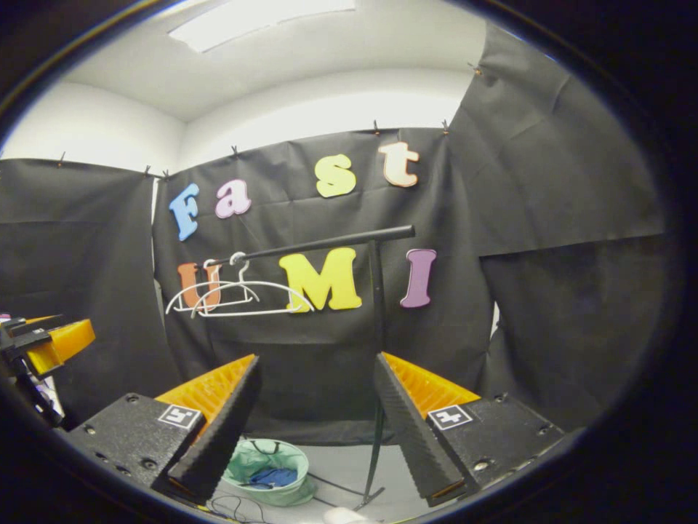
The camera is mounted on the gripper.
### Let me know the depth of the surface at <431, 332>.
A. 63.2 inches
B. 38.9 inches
B

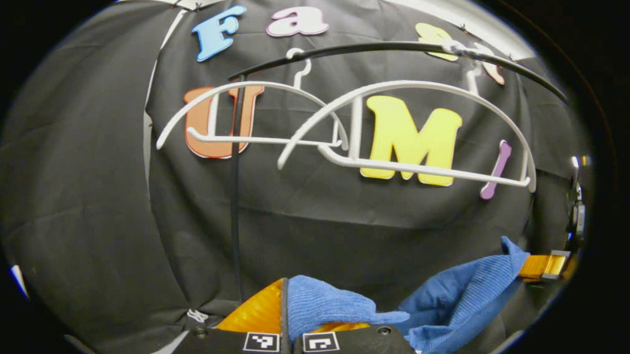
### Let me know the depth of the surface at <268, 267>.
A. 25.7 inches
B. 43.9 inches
A

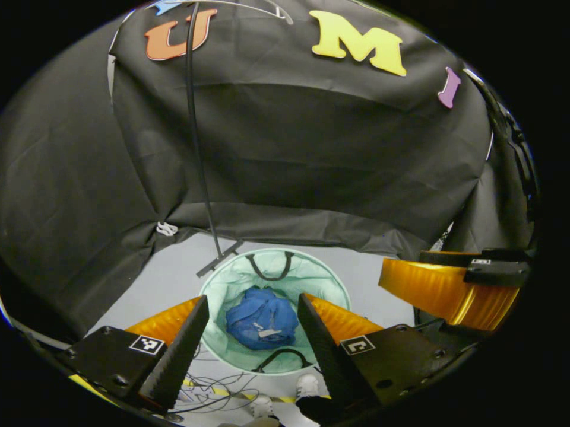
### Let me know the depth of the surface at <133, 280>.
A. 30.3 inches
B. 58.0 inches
A

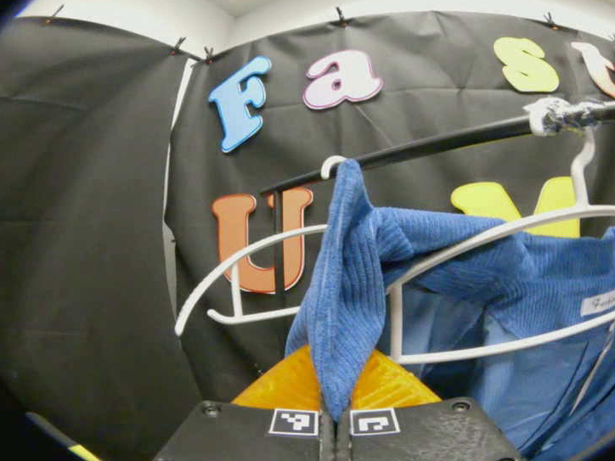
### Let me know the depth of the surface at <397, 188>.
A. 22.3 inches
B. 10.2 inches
A

